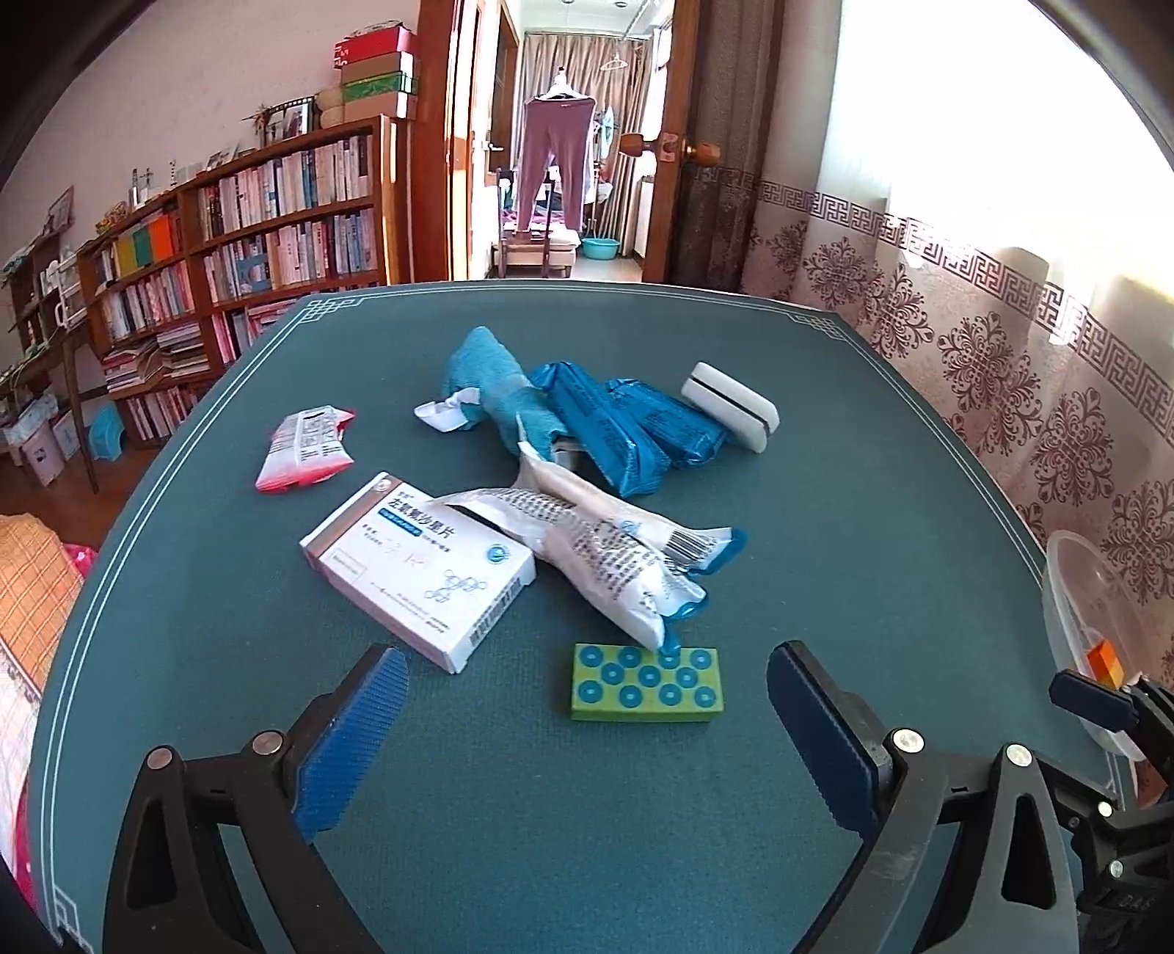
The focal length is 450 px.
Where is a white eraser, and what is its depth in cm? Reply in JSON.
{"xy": [731, 404], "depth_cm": 26.9}
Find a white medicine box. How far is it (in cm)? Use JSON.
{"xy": [419, 569], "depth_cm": 18.6}
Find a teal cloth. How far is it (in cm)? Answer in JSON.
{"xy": [489, 375], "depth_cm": 26.0}
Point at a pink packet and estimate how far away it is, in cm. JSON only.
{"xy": [307, 448], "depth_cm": 22.9}
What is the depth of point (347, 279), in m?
1.120
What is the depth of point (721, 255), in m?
0.906
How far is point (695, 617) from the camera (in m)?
0.205
